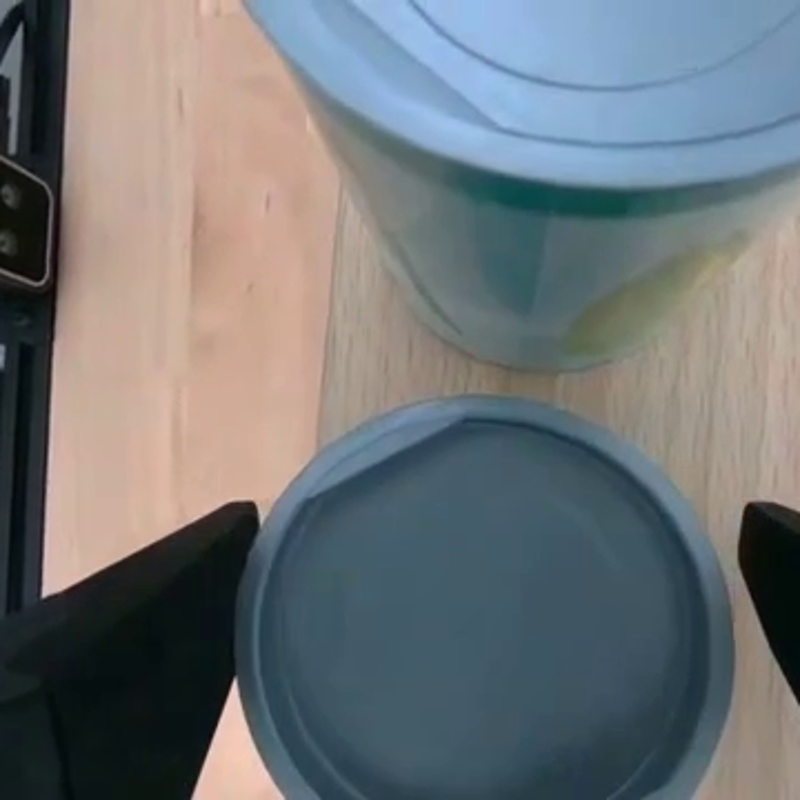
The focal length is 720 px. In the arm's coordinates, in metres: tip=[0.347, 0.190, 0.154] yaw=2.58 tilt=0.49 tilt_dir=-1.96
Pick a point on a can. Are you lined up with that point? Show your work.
Can: at (483, 601)
Spot straight below the gripper: (511, 527)
Offset right in the image ~ -0.004 m
Offset up in the image ~ -0.011 m
Image right, in the arm's axes = (cos(yaw), sin(yaw)) = (cos(2.58), sin(2.58)) = (-0.846, 0.533)
Image up, in the arm's axes = (-sin(yaw), cos(yaw)) = (-0.533, -0.846)
Move = offset right * image right + offset up * image up = -0.004 * (-0.846, 0.533) + (-0.011) * (-0.533, -0.846) = (0.009, 0.007) m
Goal = tip + move = (0.347, 0.190) + (0.009, 0.007) = (0.356, 0.197) m
Length of the move = sqrt(0.009**2 + 0.007**2) = 0.011 m
Lined up (within 0.02 m)? 0.011 < 0.02, so yes
